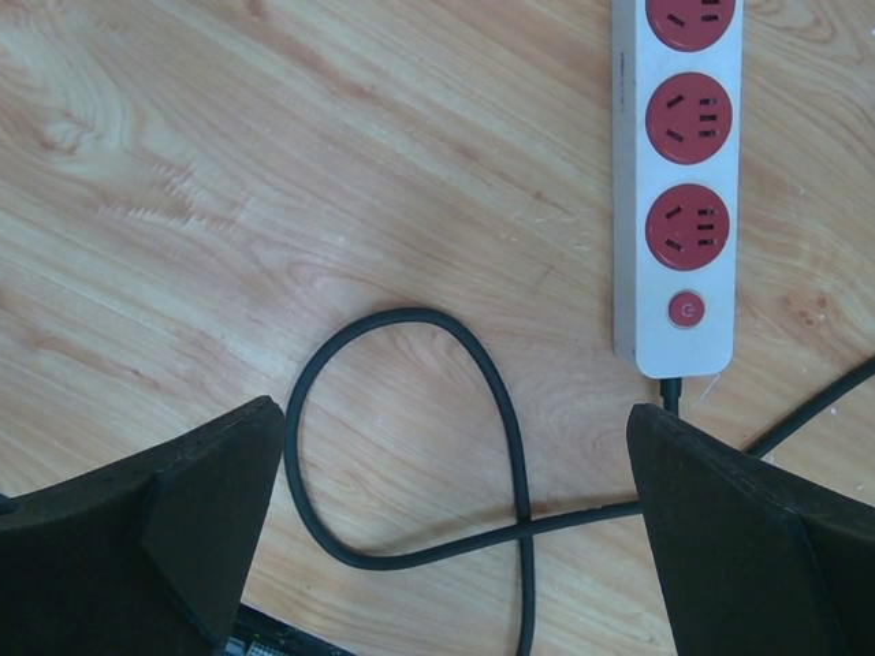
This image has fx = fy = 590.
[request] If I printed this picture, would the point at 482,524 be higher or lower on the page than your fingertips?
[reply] lower
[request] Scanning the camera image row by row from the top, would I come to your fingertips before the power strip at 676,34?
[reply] no
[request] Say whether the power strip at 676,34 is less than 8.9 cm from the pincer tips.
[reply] no
